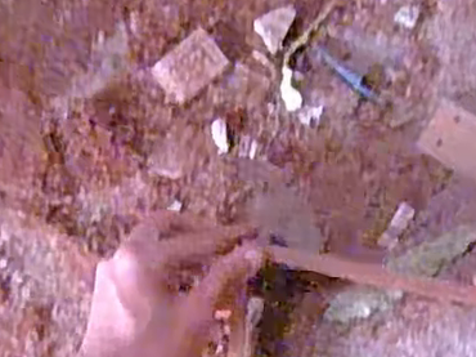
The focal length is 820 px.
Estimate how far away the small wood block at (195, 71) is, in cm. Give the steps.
Edges: (160, 90), (219, 45)
Real span ≈ 5.0 cm
Span in the image = √((219 - 160)² + (90 - 45)²) = 74 px
Distance from the camera = focal length × real span / span in the image = 820 × 5.0 / 74 = 55.4 cm
